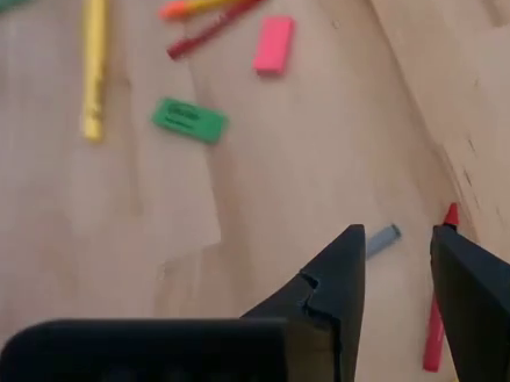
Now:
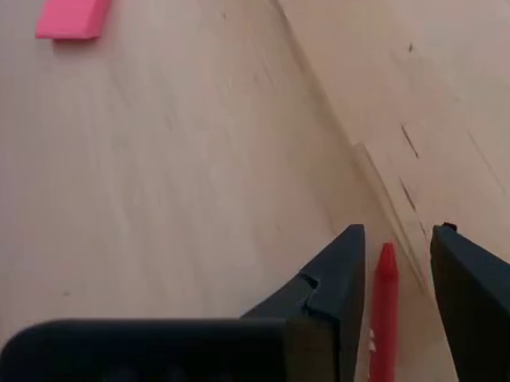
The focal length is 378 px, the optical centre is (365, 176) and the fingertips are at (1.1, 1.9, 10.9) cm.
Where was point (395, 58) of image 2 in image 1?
[466, 88]
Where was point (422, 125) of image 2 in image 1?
[480, 135]
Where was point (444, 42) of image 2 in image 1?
[500, 78]
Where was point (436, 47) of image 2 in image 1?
[494, 81]
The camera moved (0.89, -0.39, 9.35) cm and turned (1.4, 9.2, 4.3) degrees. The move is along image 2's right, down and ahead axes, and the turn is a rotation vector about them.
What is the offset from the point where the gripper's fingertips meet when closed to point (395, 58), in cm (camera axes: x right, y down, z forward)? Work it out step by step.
Match in image 1: (466, 88)
Lens distortion: small
Without the rotation = (466, 88) rotated by (-1.4, -9.2, -4.3) degrees = (397, 95)
Parallax in y = 95 - 58 = 37 px
Pixels from centre = 95 - 176 = -81 px
Depth = (focal length · move down - pixels from centre · move ahead) / parallax = (378 · (-0.39) - (-81) · 9.35) / 37 = (-147.42 - (-757.35)) / 37 = 609.93 / 37 = 16.5 cm
Right of the camera = (x - centre x) · depth / focal length = (395 - 365) · 16.5 / 378 = 1.3 cm
Down from the camera = (y - centre y) · depth / focal length = (58 - 176) · 16.5 / 378 = -5.2 cm
Offset = (right, down, depth) - fingertips = (1.3, -5.2, 16.5) - (1.1, 1.9, 10.9) = (0.2, -7.1, 5.6) cm
If I closed now, would that point be between the fingertips? no
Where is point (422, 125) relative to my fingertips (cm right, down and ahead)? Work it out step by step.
Match in image 1: (480, 135)
Lens distortion: small, but the point shifts too little to triangulate reliably
Estimated depth ≈ 14.5 cm
Right of the camera = (x - centre x) · depth / focal length = (422 - 365) · 14.5 / 378 = 2.2 cm
Down from the camera = (y - centre y) · depth / focal length = (125 - 176) · 14.5 / 378 = -2.0 cm
Offset = (right, down, depth) - fingertips = (2.2, -2.0, 14.5) - (1.1, 1.9, 10.9) = (1.1, -3.9, 3.6) cm
If I closed now, would that point be between the fingertips? no
